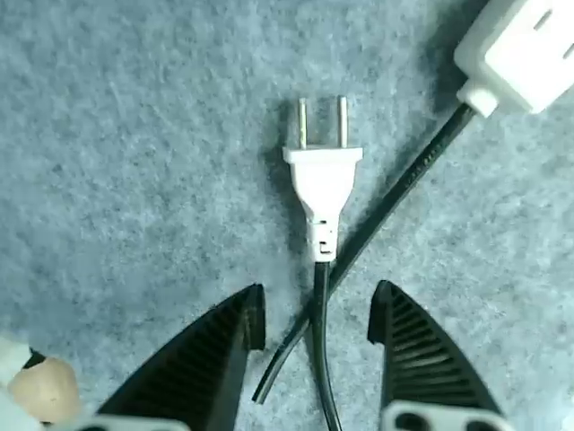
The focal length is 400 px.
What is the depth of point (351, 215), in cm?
13.8
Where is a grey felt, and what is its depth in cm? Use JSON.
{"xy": [148, 202], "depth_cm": 13.1}
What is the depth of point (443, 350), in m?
0.094
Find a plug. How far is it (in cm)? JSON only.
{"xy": [321, 171], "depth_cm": 11.8}
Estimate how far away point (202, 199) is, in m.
0.132
